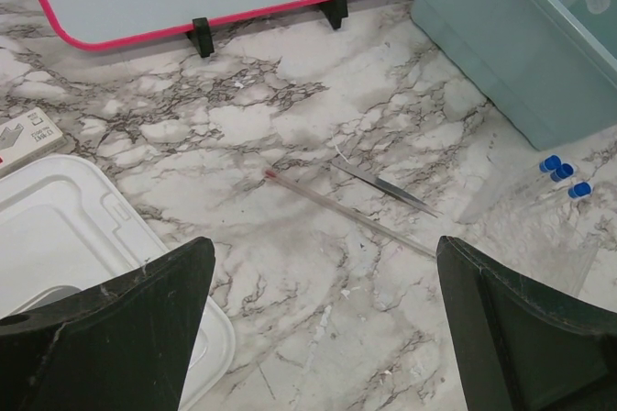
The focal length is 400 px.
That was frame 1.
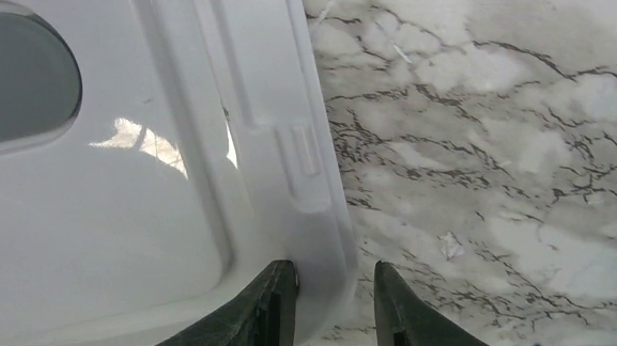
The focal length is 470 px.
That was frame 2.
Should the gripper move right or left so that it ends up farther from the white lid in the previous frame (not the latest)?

Right.

